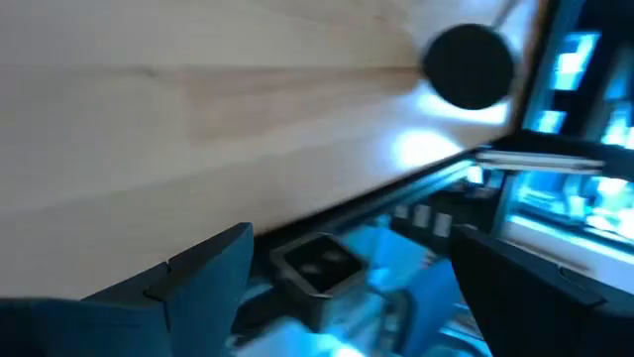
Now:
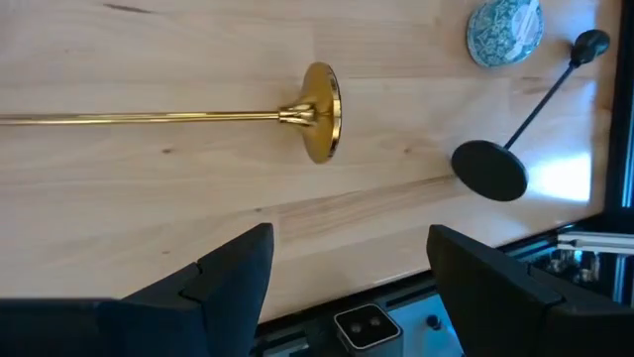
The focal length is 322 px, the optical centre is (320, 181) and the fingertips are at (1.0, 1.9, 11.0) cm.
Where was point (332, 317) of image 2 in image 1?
[268, 255]
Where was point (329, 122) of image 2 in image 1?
out of view
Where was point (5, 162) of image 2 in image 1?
out of view
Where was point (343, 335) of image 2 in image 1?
[290, 278]
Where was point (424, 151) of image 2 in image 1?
[397, 25]
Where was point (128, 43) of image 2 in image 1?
out of view
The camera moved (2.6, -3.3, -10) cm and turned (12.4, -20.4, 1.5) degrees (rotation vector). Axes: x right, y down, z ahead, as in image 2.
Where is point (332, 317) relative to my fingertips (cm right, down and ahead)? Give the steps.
In image 1: (268, 255)
Lens distortion: small
Corrected for the turn = (268, 255) rotated by (-12.4, 20.4, -1.5) degrees = (388, 335)
Disparity in x = 388 − 332 = 56 px
Pixels from centre = 388 − 320 = 68 px
Depth = (focal length × move right − pixels from centre × move ahead) ÷ disparity = (322 × 2.6 − 68 × (-10)) ÷ 56 = (837.2 − (-680)) ÷ 56 = 1517.2 ÷ 56 = 27.1 cm
Right of the camera = (x − centre x) × depth ÷ focal length = (332 − 320) × 27.1 ÷ 322 = 1.0 cm
Down from the camera = (y − centre y) × depth ÷ focal length = (317 − 181) × 27.1 ÷ 322 = 11.4 cm
Offset = (right, down, depth) − fingertips = (1.0, 11.4, 27.1) − (1.0, 1.9, 11.0) = (0.0, 9.5, 16.1) cm
Between the fingers? no
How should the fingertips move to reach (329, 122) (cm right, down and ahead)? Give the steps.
In image 1: out of view, so can't triangulate
Depth ≈ 19.4 cm
Right of the camera = (x − centre x) × depth ÷ focal length = (329 − 320) × 19.4 ÷ 322 = 0.5 cm
Down from the camera = (y − centre y) × depth ÷ focal length = (122 − 181) × 19.4 ÷ 322 = -3.6 cm
Offset = (right, down, depth) − fingertips = (0.5, -3.6, 19.4) − (1.0, 1.9, 11.0) = (-0.5, -5.5, 8.4) cm
Between the fingers? no
